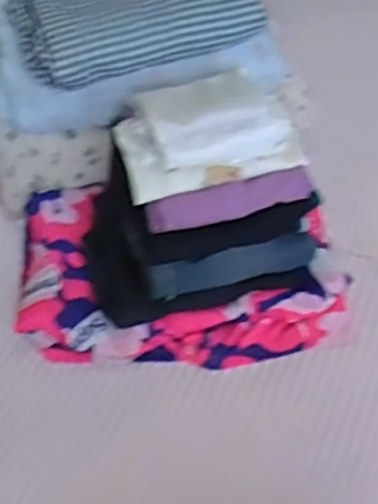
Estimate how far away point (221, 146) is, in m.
0.927
